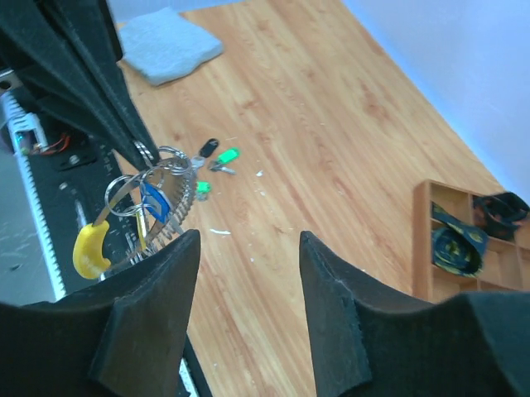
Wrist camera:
Prompt: How far must the jaws travel forward to reach the level of the blue key tag? A rough figure will do. Write numbers in words.
Response: three centimetres

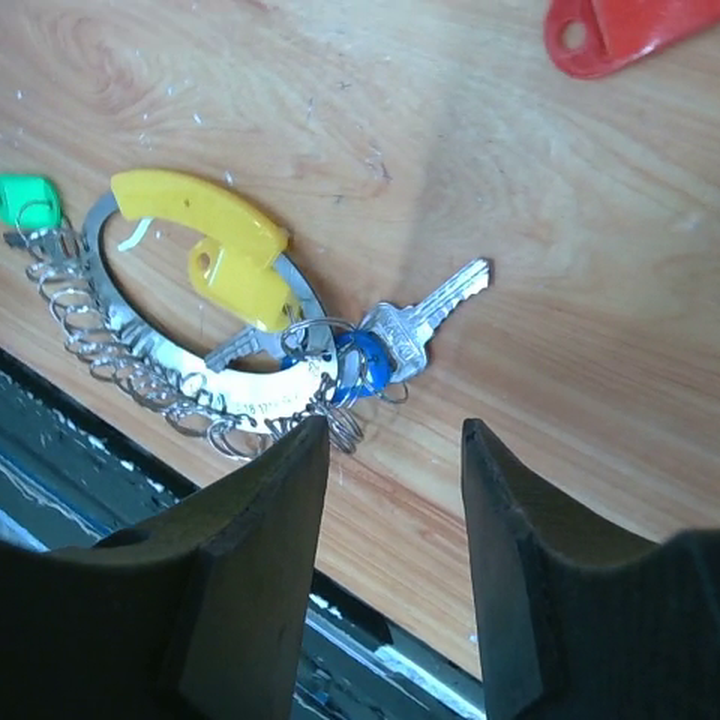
Prompt: How far must the jaws travel forward to reach the level of the red tag at pixel x=594, y=36? A rough figure will do. Write numbers in words.
Response: five centimetres

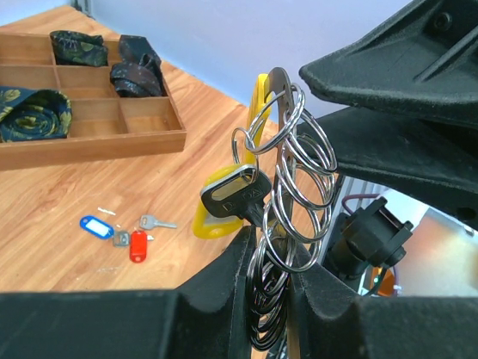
Prompt: How far must the jaws travel forward to reach the level of the red-tagged key? A rough figure will do. Write numbers in words.
Response: seventeen centimetres

